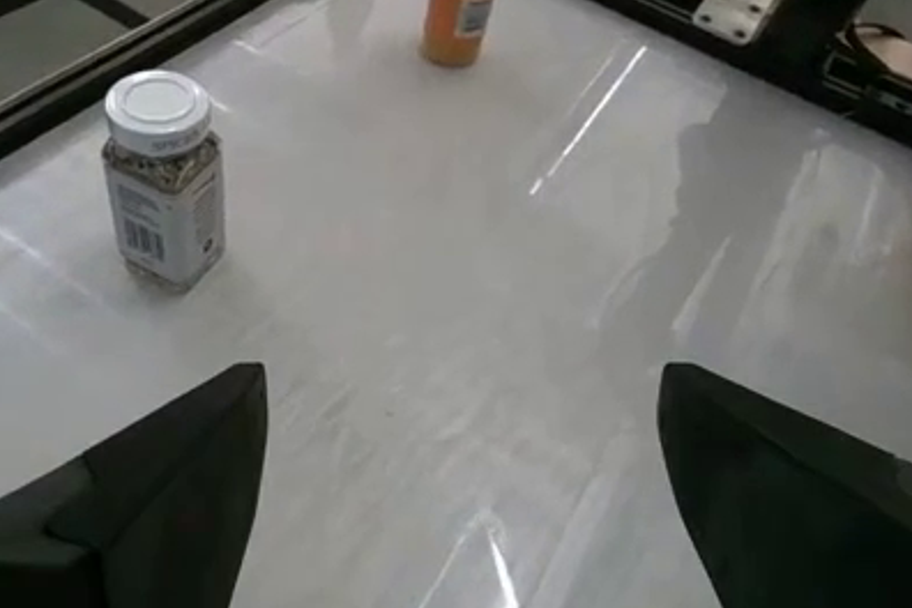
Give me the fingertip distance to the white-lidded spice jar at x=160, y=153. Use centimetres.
25.4 centimetres
